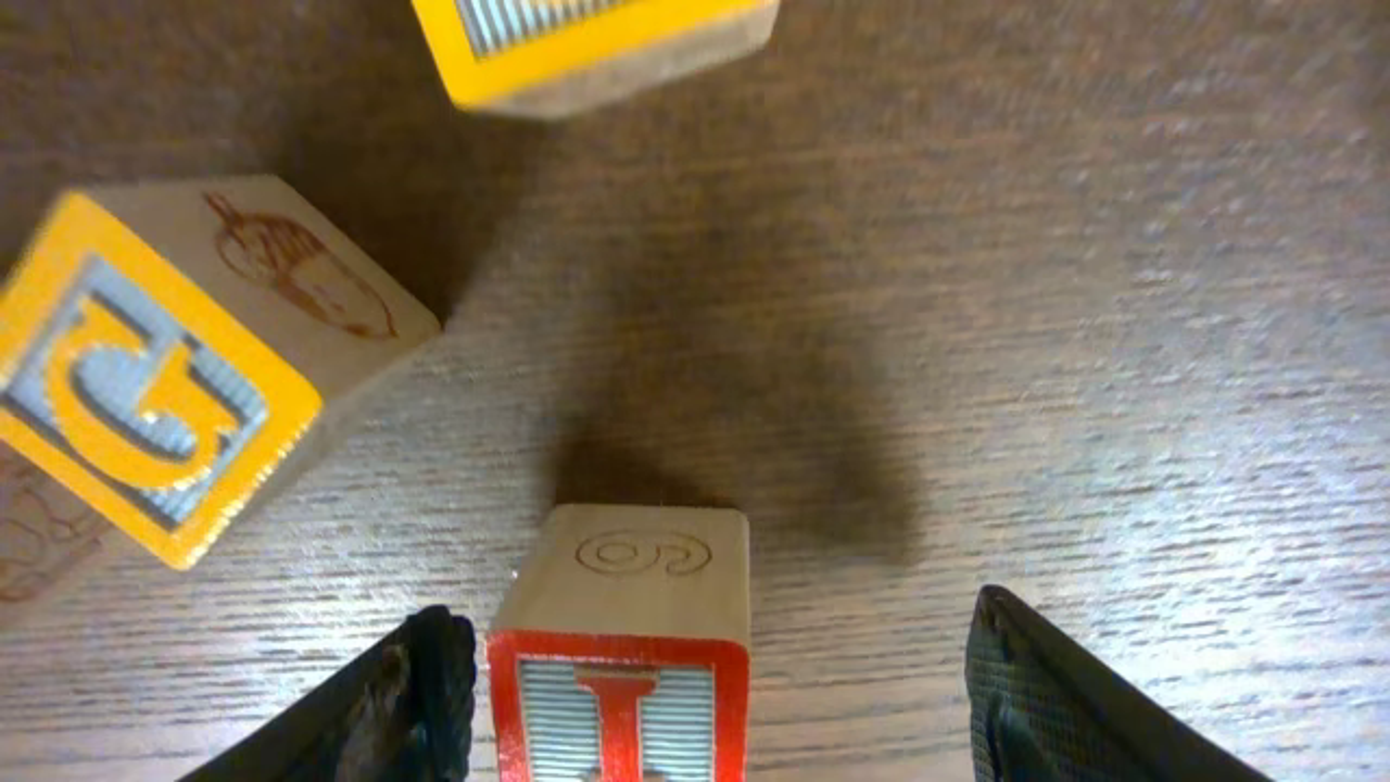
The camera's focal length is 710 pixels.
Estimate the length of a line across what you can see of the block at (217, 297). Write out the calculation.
True size ≈ 4.2 cm
Opposite edges: (53, 476), (306, 202)
Apparent size = √((306 − 53)² + (476 − 202)²) = 373 px
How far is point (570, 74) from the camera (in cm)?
6.3
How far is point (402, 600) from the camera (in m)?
0.12
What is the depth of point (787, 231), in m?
0.09
